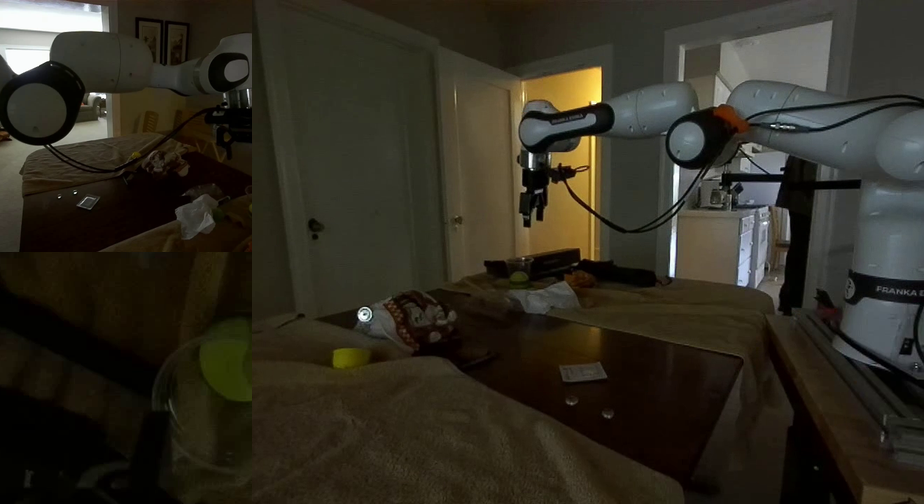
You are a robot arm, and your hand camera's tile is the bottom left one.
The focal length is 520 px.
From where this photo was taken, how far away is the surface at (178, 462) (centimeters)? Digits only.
46.0
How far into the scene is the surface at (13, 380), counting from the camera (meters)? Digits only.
0.470
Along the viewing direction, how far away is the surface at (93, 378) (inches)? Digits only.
17.6
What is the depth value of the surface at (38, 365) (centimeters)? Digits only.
45.7
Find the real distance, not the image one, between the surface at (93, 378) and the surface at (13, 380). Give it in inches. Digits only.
2.8
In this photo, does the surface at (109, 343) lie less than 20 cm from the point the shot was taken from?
No
